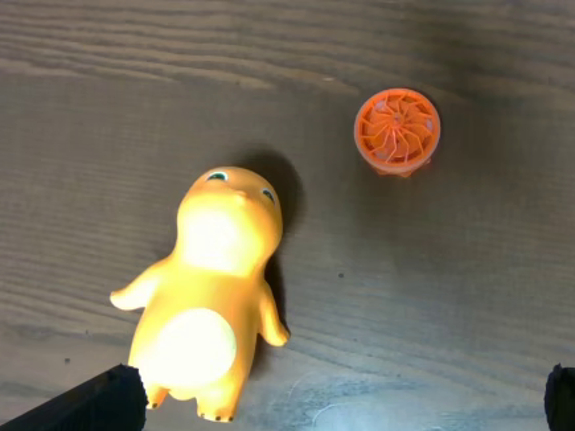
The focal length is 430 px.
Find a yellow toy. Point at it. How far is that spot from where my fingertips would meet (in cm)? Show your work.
Where the fingertips would meet: at (336, 390), depth ≈ 9.5 cm
Yellow toy: at (202, 292), depth ≈ 22.7 cm
Forward = object depth - fingertip depth = 22.7 - 9.5 = 13.2 cm
Right of the fingertips ≈ -7.2 cm
Down from the fingertips ≈ -0.5 cm
Distance = √(forward² + right² + down²) = √(13.2² + (-7.2)² + (-0.5)²) = 15.0 cm
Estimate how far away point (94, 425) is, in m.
0.080
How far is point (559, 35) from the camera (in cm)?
27.3
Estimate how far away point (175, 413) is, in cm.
28.2
